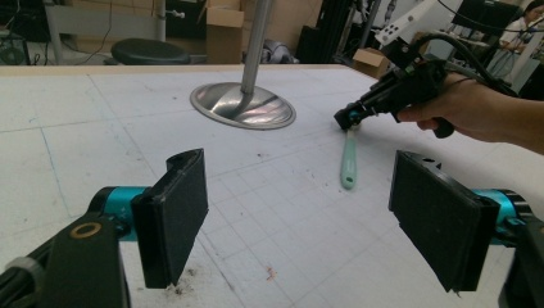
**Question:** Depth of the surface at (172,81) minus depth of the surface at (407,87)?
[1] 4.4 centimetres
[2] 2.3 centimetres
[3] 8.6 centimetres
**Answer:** 3

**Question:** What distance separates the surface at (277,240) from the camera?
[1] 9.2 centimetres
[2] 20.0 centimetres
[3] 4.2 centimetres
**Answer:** 2

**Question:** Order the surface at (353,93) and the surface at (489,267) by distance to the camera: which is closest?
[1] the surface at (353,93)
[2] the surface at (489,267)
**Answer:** 2

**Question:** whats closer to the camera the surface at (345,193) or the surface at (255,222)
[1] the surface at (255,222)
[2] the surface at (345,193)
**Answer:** 1

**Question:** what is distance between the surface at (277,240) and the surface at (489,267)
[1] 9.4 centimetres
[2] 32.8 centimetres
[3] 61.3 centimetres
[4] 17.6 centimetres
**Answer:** 4

